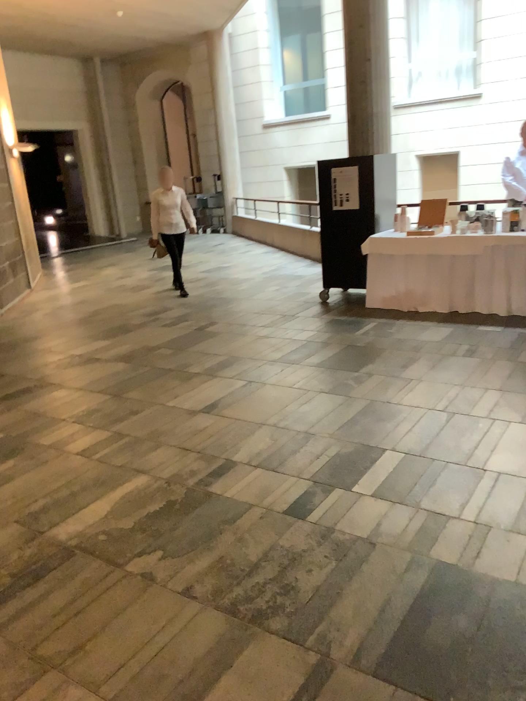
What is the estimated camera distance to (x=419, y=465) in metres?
2.90

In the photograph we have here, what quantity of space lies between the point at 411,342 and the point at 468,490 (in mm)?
2348

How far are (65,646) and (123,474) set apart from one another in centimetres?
118

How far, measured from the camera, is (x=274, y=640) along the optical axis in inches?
74.0

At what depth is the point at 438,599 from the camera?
200 centimetres

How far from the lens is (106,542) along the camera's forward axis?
248 cm

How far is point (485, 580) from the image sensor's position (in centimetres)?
207

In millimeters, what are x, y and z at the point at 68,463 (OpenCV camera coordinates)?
(-1088, 636, 3254)

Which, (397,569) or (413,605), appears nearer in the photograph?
(413,605)

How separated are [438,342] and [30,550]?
11.4ft

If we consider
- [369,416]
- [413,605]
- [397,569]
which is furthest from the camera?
[369,416]

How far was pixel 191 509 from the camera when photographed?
268 cm

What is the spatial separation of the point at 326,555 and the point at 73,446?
5.98 ft

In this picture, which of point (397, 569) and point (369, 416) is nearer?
point (397, 569)

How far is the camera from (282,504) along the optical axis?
2.67 m

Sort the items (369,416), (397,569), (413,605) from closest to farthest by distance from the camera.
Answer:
(413,605) < (397,569) < (369,416)

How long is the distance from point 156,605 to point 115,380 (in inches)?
105

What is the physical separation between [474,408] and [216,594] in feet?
6.75

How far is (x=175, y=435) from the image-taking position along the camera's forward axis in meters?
3.48

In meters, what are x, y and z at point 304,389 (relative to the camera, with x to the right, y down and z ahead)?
(0.28, 0.28, 4.03)

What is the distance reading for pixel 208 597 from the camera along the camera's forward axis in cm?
210

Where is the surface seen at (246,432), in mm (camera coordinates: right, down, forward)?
(-103, 494, 3432)
